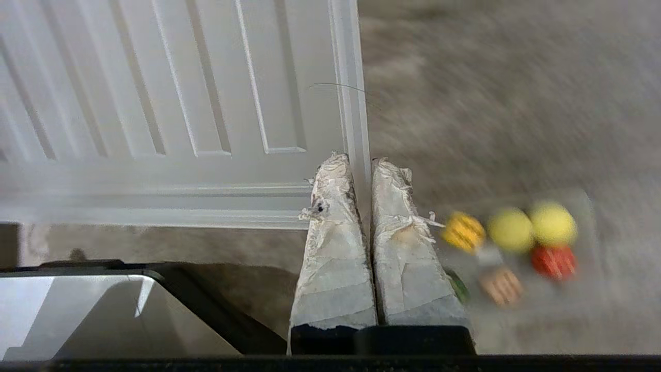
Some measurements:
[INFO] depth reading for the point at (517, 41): 0.614 meters.
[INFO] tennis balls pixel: (526, 225)
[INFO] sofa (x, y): Not in frame.
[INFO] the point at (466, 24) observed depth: 0.622 meters.
